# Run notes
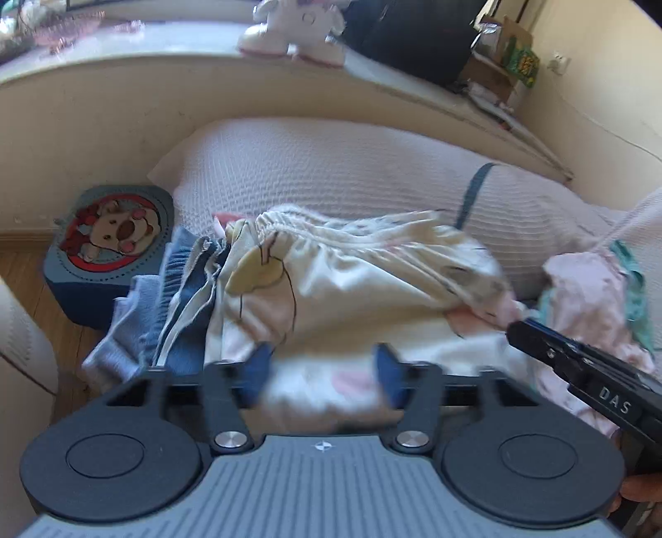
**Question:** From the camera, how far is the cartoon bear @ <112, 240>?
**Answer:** 0.453m

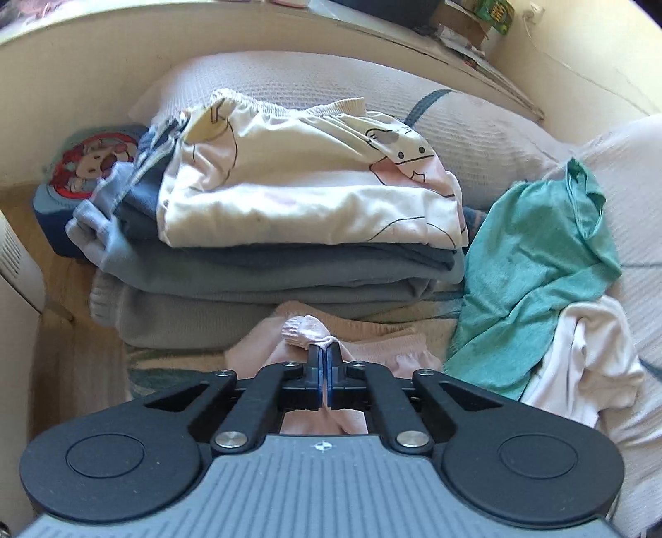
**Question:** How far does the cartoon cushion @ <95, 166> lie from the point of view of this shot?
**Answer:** 0.456m

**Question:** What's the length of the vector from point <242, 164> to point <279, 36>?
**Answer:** 0.449m

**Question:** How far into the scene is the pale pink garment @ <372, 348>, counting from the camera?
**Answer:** 0.227m

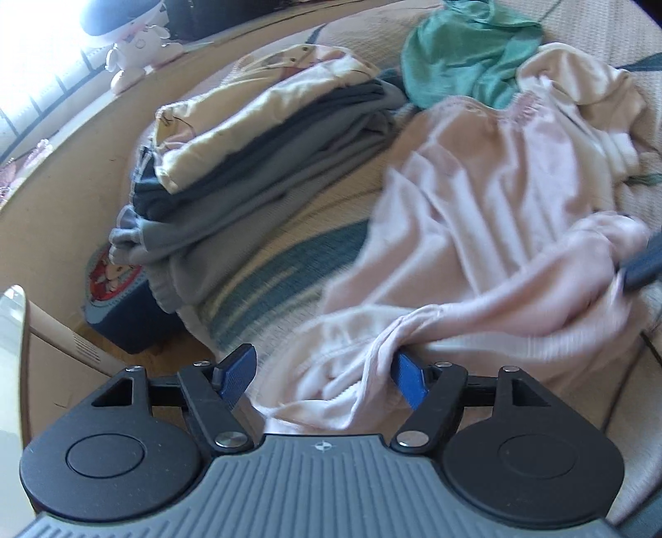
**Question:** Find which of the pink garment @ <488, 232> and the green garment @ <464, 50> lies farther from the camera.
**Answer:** The green garment

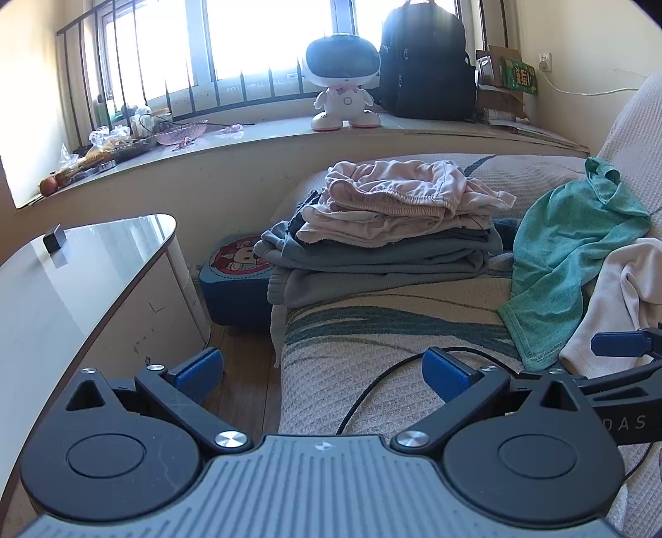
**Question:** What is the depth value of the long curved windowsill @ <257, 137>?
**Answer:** 0.825m

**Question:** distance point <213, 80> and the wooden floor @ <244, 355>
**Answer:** 1.182m

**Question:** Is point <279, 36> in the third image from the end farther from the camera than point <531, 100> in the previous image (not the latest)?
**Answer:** Yep

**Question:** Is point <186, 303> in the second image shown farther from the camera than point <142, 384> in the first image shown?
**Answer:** Yep

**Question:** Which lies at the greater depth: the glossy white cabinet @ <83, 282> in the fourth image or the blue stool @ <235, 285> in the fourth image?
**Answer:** The blue stool

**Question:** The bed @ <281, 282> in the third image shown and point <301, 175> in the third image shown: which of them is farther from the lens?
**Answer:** Point <301, 175> in the third image shown

